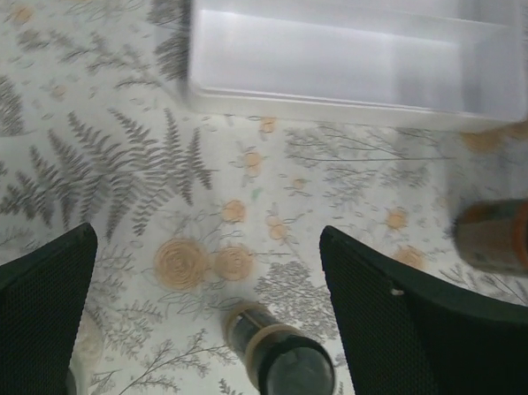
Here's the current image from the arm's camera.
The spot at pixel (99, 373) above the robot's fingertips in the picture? no
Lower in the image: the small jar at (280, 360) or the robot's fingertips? the small jar at (280, 360)
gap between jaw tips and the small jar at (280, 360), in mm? 82
